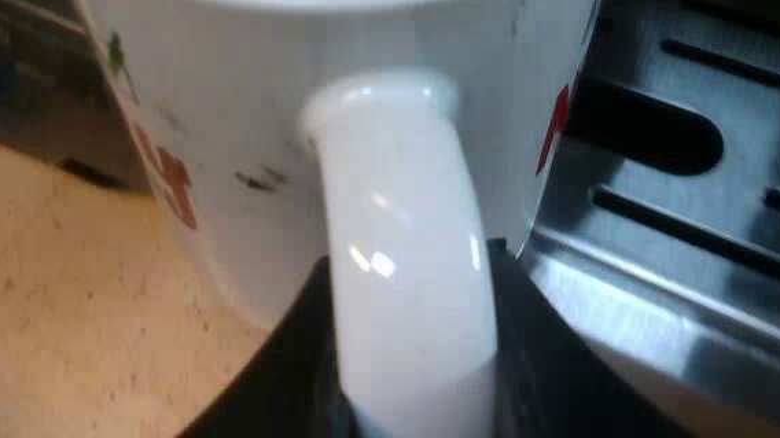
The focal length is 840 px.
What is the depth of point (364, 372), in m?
0.082
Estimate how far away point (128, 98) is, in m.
0.121
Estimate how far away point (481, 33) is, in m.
0.102
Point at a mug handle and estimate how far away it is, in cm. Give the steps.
Location: (412, 294)
Edges: (332, 270), (485, 245)
Span in the image = sqrt((485 - 332)**2 + (270 - 245)**2) = 155 px
True span ~ 1.6 cm
Depth = focal length * true span / span in the image = 840 * 1.6 / 155 = 8.7 cm
